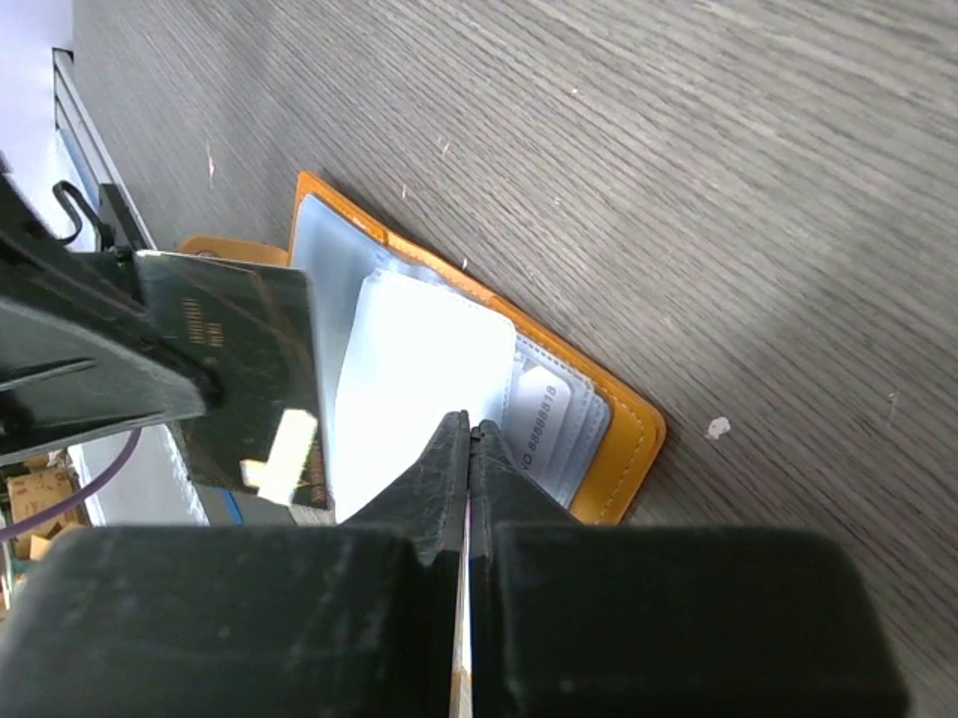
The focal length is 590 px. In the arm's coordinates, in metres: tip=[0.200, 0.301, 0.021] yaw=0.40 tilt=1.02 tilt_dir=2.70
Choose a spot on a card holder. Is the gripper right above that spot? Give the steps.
Card holder: at (623, 425)
Spot straight below the gripper: (506, 419)
Error right in the image ≈ 0.038 m
Error up in the image ≈ 0.008 m
Image right, in the arm's axes = (cos(yaw), sin(yaw)) = (cos(0.40), sin(0.40)) = (0.921, 0.389)
Image up, in the arm's axes = (-sin(yaw), cos(yaw)) = (-0.389, 0.921)
Move = error right × image right + error up × image up = 0.038 × (0.921, 0.389) + 0.008 × (-0.389, 0.921) = (0.032, 0.022) m
Target = tip + move = (0.200, 0.301) + (0.032, 0.022) = (0.232, 0.323) m
Length of the move = √(0.032² + 0.022²) = 0.039 m
Lined up (within 0.02 m)? 0.039 ≥ 0.02, so no
